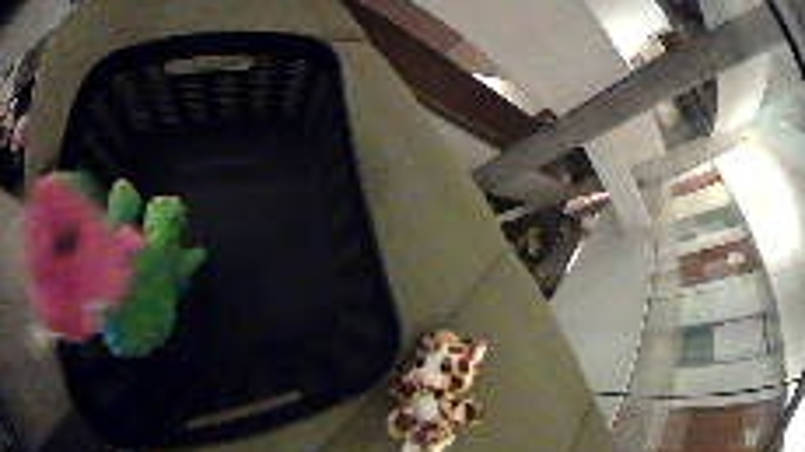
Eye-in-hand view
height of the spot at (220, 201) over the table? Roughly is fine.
0 cm

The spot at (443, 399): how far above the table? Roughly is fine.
7 cm

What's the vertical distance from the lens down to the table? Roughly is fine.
36 cm

